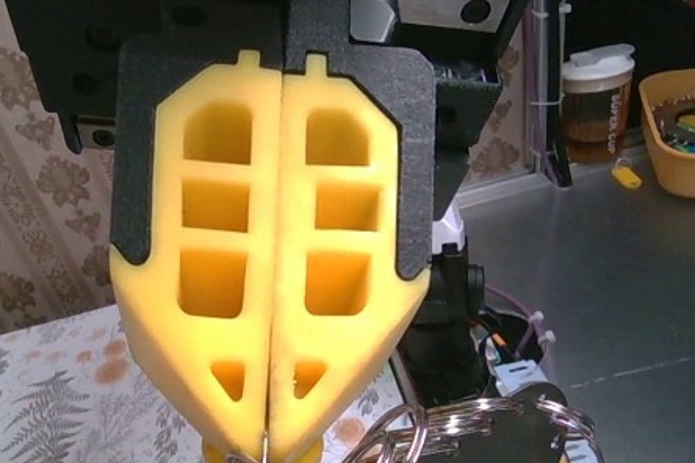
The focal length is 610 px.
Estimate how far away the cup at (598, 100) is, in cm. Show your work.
True span ≈ 14.2 cm
Edges: (598, 49), (598, 161)
Span in pixels = 161 − 49 = 112 px
Depth = focal length × true span ÷ span in pixels = 610 × 14.2 ÷ 112 = 77.3 cm
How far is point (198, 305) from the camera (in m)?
0.101
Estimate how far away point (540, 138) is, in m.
0.804
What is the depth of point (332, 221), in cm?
10.1
